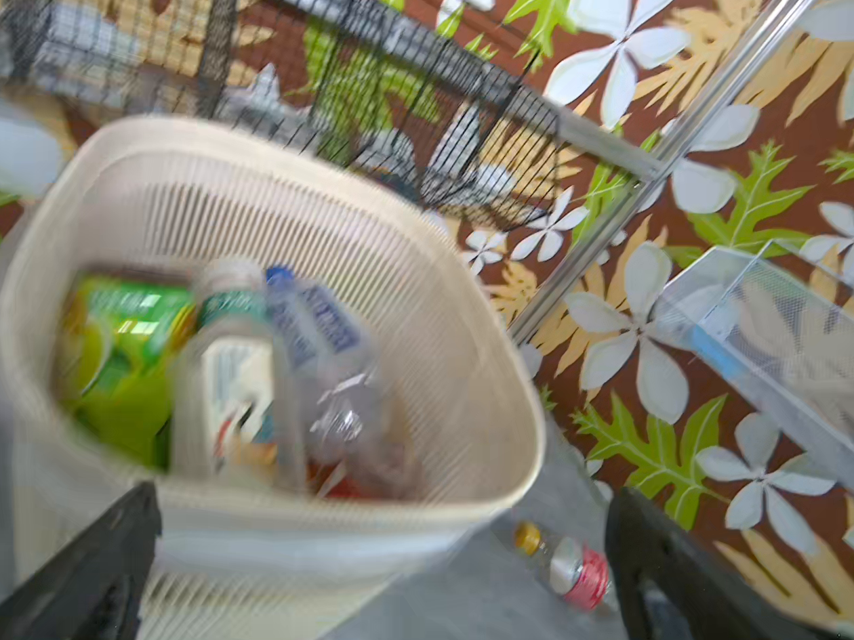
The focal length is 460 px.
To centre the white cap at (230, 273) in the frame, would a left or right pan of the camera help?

left

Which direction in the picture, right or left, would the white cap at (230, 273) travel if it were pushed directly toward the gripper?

right

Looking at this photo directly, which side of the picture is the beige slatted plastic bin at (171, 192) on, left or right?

left

